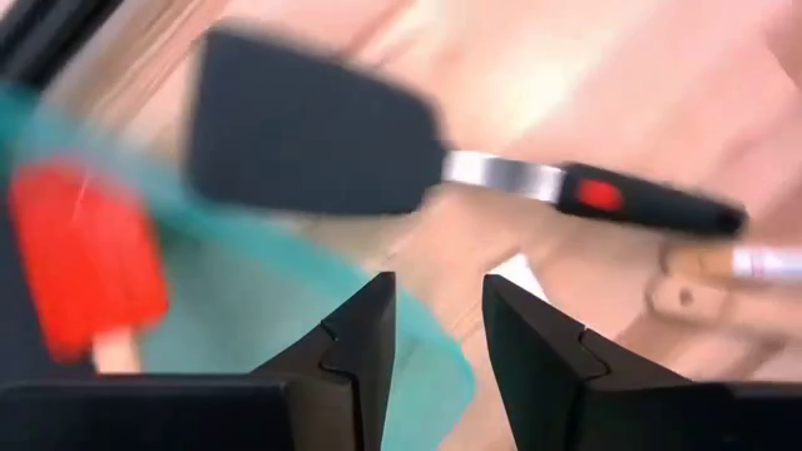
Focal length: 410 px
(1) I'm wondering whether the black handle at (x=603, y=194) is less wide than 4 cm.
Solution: yes
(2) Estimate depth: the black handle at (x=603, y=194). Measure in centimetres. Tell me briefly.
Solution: Estimated at 19.4 cm.
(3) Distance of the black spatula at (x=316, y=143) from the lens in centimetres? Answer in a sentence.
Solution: It's roughly 17.8 cm from the lens.
